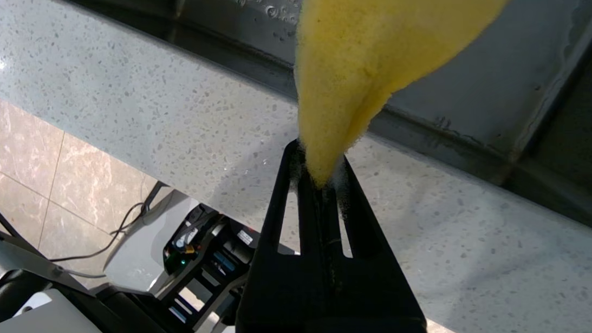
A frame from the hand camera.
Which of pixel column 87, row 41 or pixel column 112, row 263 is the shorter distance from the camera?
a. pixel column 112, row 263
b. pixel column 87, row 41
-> b
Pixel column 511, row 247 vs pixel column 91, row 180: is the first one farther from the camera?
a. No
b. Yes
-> a
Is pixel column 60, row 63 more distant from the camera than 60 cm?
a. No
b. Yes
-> a
